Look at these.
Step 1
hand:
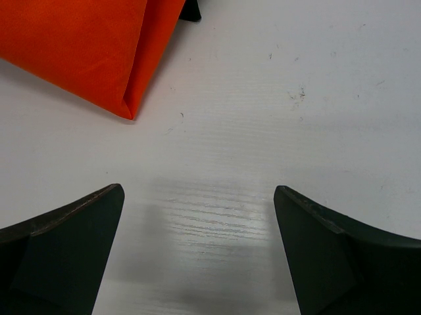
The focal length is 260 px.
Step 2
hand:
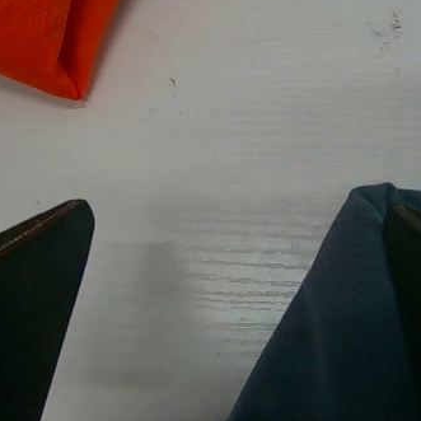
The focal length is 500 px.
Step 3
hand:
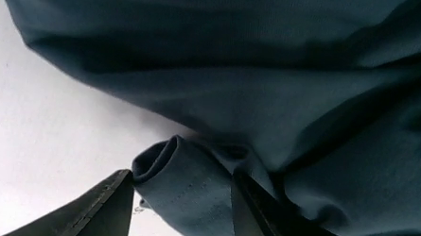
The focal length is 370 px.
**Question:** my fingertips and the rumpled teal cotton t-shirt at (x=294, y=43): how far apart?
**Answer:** 6.7 centimetres

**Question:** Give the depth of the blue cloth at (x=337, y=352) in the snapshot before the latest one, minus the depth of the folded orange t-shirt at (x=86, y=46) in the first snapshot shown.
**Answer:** -2.7 centimetres

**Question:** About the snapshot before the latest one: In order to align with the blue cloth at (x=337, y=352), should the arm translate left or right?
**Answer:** Right

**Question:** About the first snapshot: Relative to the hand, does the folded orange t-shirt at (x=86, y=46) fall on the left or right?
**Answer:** Left

